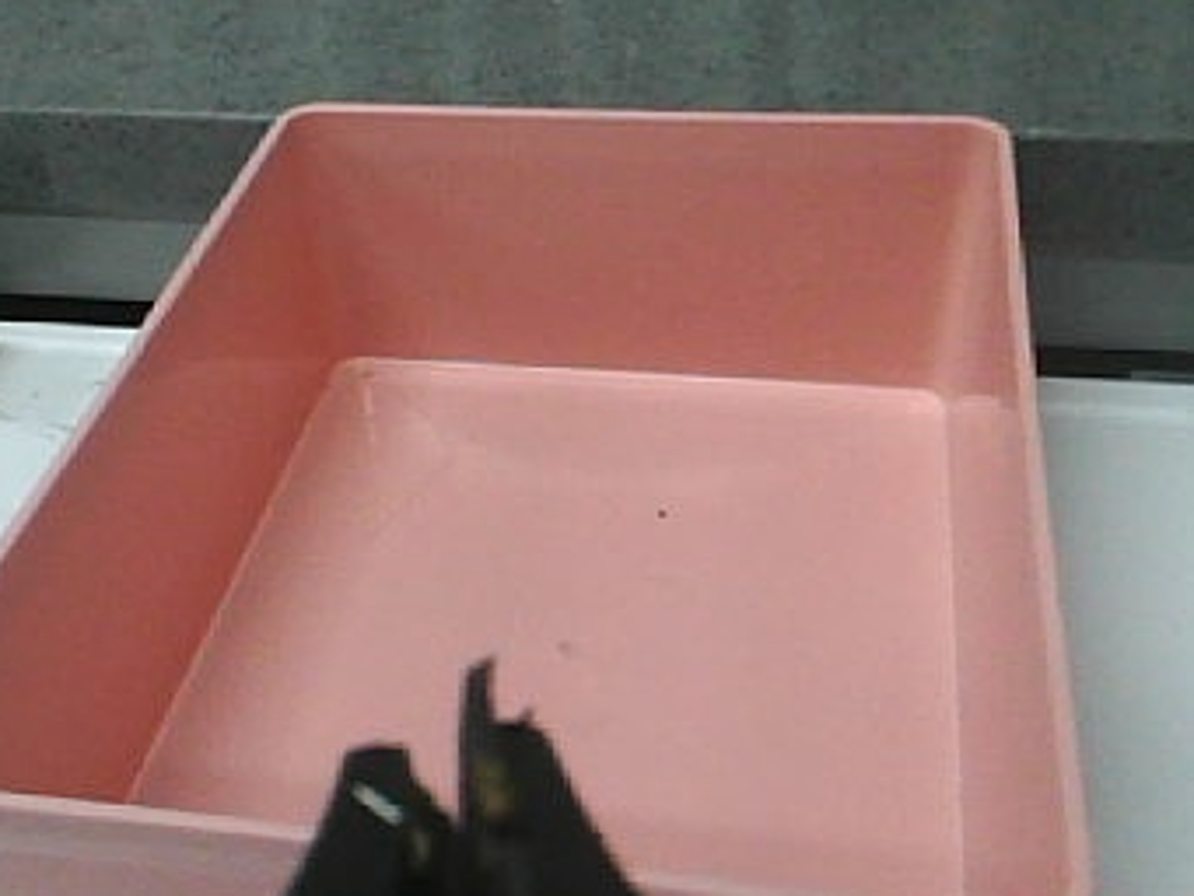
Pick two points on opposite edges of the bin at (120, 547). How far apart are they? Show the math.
Physical size ≈ 23.6 cm
Edge pixels: (11, 531), (1066, 671)
Size in the image = √((1066 − 11)² + (671 − 531)²) = 1064 px
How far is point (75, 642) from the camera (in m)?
0.434
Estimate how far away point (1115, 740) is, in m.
0.463
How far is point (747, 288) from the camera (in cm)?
58.6
